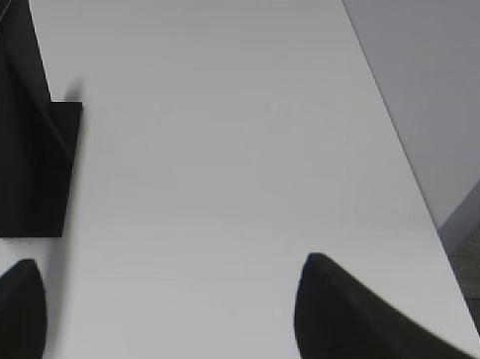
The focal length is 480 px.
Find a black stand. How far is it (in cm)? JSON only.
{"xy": [17, 151], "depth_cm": 35.5}
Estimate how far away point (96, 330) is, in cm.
33.5
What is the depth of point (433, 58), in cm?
41.2
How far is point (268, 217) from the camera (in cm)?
39.7
